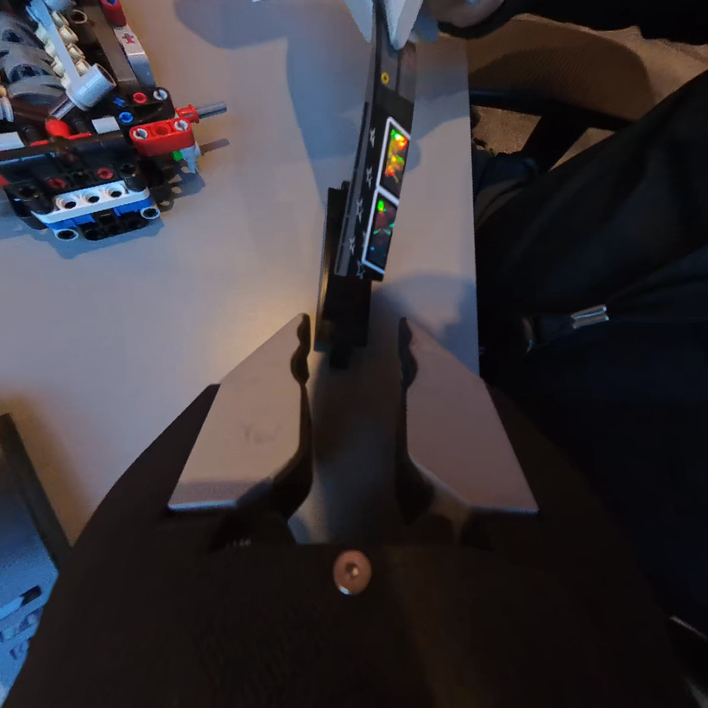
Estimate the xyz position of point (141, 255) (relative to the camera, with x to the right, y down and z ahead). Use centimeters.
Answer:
(-9.5, -4.4, 14.3)

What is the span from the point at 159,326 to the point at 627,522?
23.8cm

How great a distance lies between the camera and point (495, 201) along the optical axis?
0.984ft

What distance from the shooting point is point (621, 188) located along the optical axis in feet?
0.54

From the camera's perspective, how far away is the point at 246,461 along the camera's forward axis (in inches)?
2.83

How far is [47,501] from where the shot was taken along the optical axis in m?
0.11

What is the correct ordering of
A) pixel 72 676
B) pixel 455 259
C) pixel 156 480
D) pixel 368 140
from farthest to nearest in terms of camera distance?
pixel 455 259 → pixel 368 140 → pixel 156 480 → pixel 72 676

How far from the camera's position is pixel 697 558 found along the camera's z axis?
13.9cm

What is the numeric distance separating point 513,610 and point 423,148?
0.753 feet

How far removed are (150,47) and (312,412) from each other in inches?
8.33

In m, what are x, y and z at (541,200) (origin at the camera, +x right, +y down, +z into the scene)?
(0.119, -0.097, 0.201)

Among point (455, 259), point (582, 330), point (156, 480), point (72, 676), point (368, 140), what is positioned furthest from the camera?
point (455, 259)

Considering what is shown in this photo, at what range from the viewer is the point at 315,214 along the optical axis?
171 mm

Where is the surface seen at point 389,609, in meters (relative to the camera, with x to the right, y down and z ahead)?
(0.005, 0.037, 0.046)

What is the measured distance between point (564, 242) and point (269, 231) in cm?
16.2

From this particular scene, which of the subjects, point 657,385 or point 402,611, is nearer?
point 402,611

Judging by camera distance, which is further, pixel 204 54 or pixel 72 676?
pixel 204 54

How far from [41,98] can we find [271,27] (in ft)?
0.47

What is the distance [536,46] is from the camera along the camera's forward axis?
0.28 metres

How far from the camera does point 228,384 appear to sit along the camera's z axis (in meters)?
0.09

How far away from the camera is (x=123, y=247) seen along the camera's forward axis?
142 mm

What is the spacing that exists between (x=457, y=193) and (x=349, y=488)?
0.601 ft

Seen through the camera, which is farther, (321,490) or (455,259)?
(455,259)
